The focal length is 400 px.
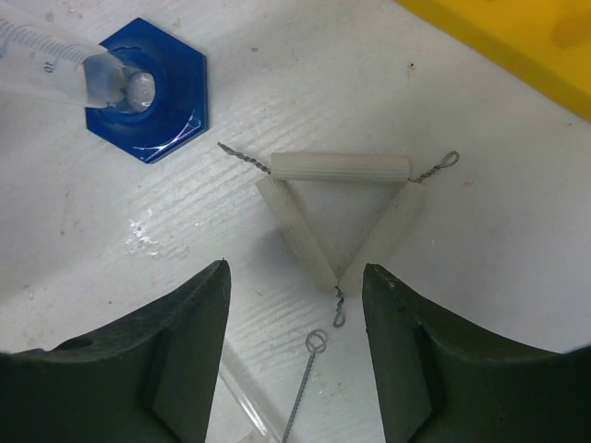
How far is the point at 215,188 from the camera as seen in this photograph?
17.5 cm

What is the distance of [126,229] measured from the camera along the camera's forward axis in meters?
0.181

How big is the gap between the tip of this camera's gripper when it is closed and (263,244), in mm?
32

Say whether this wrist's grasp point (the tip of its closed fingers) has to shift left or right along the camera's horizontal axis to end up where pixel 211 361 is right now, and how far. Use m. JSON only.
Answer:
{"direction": "left", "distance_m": 0.024}

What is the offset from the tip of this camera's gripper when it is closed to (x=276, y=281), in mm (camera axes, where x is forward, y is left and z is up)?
(30, 8, -9)

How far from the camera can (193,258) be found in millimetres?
181

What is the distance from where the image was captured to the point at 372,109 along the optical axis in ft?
0.539

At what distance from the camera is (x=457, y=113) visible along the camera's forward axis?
162 millimetres

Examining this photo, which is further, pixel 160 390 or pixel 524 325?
pixel 524 325

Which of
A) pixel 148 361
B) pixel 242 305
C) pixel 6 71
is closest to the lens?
pixel 148 361

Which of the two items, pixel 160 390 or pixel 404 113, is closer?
pixel 160 390

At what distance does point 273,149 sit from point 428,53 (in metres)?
0.074

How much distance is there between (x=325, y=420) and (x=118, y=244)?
12.6 centimetres

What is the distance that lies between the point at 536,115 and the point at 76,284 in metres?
0.215

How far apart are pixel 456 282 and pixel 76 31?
194 millimetres

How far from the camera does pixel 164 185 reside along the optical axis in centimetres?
17.7

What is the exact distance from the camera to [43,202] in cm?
18.2

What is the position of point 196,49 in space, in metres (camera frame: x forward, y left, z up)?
(0.165, 0.041, 0.071)

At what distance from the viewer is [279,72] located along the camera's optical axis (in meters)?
0.165

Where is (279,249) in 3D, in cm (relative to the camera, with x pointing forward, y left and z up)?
(17.7, 0.7, -1.2)

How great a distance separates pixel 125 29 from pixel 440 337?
16.3 centimetres

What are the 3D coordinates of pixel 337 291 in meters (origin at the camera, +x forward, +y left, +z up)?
(0.178, -0.019, -0.031)

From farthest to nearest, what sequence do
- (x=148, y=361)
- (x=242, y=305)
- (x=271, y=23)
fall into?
(x=242, y=305) > (x=271, y=23) > (x=148, y=361)

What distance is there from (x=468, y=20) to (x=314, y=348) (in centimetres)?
14.8

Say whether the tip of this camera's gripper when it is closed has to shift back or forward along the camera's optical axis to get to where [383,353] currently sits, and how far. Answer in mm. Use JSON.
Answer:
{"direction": "back", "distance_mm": 40}

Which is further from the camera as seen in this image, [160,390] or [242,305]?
[242,305]

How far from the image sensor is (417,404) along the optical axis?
0.079 meters
